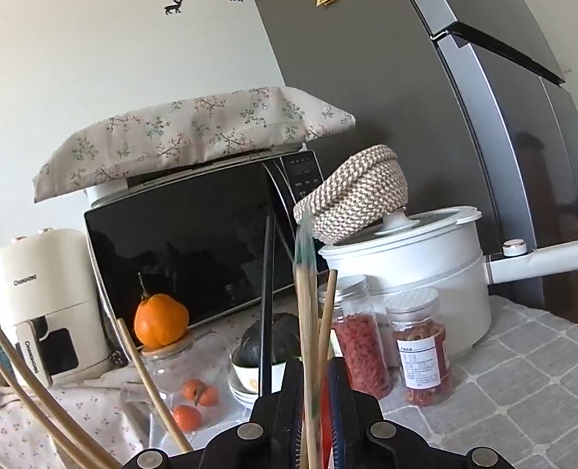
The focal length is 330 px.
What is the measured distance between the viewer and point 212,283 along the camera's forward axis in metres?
0.538

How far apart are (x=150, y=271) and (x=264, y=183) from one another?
0.825 feet

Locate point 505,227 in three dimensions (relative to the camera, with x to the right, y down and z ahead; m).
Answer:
(0.380, -0.026, 0.489)

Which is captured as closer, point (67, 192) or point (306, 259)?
point (306, 259)

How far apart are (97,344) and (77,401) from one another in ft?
0.396

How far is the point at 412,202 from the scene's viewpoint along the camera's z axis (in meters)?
0.678

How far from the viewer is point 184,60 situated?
34.74 inches

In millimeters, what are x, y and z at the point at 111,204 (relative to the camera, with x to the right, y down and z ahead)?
(-287, -58, 477)

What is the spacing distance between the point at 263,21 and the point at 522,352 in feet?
3.912

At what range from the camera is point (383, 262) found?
0.359 meters

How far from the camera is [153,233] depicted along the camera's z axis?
50.3 cm

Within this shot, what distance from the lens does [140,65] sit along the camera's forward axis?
2.716 ft

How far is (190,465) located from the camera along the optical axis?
0.063 meters

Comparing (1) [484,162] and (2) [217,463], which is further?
(1) [484,162]

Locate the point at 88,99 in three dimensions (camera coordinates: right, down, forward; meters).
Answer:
(-0.576, -0.410, 0.759)

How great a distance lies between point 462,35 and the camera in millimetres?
481

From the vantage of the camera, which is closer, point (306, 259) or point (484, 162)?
point (306, 259)

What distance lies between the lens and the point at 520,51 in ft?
1.883

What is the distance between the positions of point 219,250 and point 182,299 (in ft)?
0.341

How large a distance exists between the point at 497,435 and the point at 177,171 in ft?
1.918

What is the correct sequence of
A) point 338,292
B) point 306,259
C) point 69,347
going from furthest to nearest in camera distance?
point 69,347 → point 338,292 → point 306,259

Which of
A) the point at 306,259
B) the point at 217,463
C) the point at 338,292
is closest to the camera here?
the point at 217,463

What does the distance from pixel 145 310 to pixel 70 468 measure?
33.9cm
